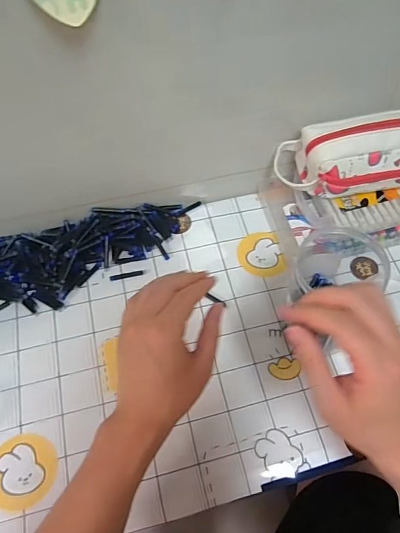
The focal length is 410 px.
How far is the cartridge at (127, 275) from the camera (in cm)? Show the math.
Endpoints: (109, 279), (145, 271)
Actual size ≈ 5.1 cm
Apparent size = √((145 - 109)² + (279 - 271)²) = 37 px
Distance = focal length · actual size / apparent size = 410 · 5.1 / 37 = 56.5 cm
